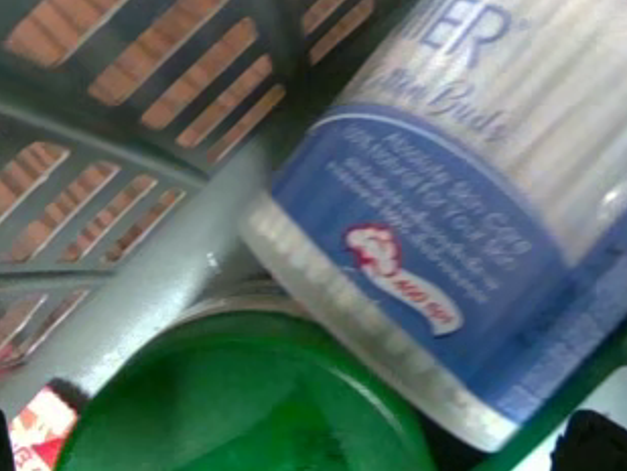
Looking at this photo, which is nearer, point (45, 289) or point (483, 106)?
point (483, 106)

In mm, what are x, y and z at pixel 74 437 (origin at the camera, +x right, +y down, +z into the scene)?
(-39, 33, 106)

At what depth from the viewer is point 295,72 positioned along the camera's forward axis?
16.1 centimetres

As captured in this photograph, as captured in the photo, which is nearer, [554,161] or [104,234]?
[554,161]

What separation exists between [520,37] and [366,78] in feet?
0.10

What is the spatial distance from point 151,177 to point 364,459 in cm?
7.4

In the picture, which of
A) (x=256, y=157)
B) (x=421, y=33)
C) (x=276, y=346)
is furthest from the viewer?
(x=256, y=157)

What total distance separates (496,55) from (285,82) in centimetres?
6.0

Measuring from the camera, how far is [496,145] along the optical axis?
0.11 metres

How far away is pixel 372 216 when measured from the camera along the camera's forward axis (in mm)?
115

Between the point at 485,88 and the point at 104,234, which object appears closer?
the point at 485,88

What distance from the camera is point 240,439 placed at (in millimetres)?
106

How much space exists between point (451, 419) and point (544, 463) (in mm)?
36

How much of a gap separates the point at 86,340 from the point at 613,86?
148 millimetres

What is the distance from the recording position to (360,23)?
0.17 metres

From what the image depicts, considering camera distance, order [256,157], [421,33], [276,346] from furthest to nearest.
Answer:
[256,157]
[421,33]
[276,346]

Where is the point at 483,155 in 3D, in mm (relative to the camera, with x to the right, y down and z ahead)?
(29, -14, 114)

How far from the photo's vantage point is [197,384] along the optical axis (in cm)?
10.5

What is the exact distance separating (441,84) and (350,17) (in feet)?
0.17

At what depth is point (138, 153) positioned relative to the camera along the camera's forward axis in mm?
125

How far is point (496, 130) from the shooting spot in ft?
0.37

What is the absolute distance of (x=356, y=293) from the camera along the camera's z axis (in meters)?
0.12

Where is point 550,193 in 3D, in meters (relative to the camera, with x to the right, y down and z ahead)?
(0.040, -0.007, 0.113)
